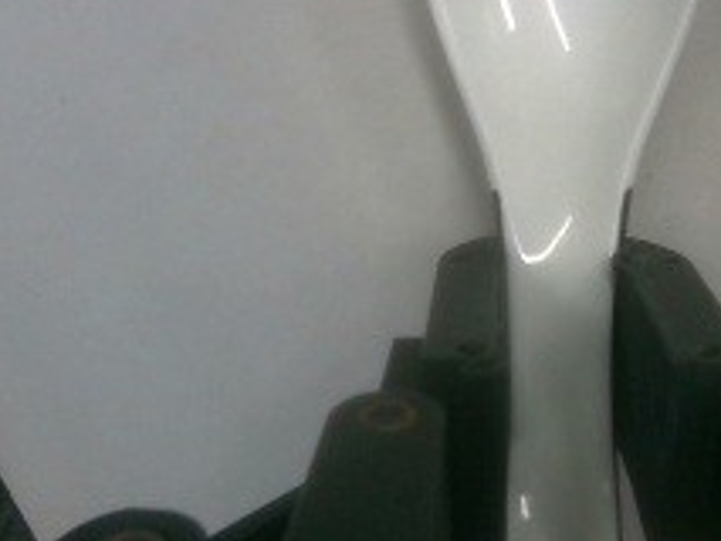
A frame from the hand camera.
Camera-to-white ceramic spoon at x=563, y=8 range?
approx. 9.2cm

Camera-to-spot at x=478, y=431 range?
approx. 7.0cm

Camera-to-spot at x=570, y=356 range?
approx. 8.8cm

